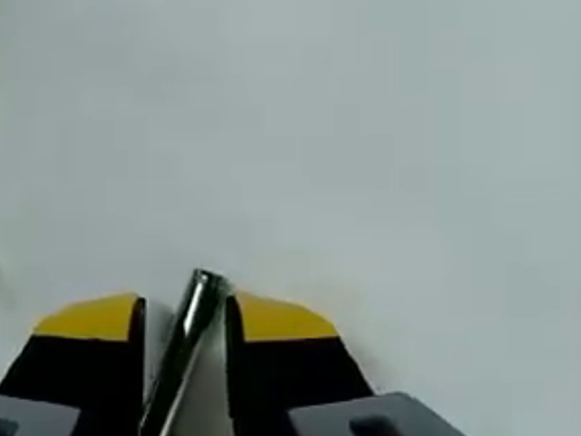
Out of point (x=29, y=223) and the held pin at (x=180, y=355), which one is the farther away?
Of point (x=29, y=223) and the held pin at (x=180, y=355), the one farther from the camera is point (x=29, y=223).

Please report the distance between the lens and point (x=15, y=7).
The camera is separated from point (x=15, y=7) by 0.188 m.

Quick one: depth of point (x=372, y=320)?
The estimated depth of point (x=372, y=320) from the camera is 0.133 m.

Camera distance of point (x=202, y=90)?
Along the camera's viewing axis, point (x=202, y=90) is 0.162 m out.

